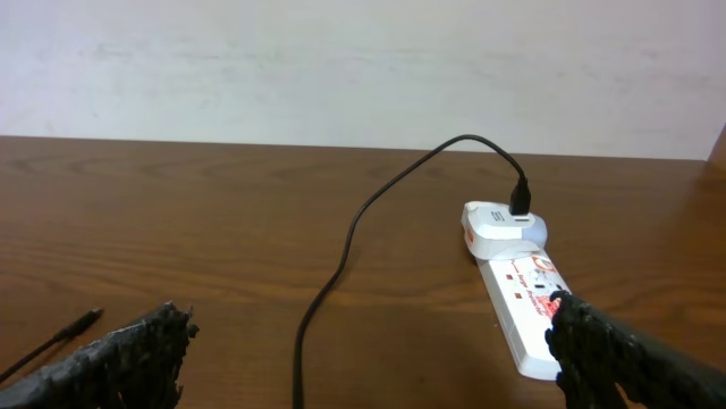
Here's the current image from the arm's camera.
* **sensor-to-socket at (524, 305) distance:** 29.0 cm.
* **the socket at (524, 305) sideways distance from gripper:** 13.0 cm right.
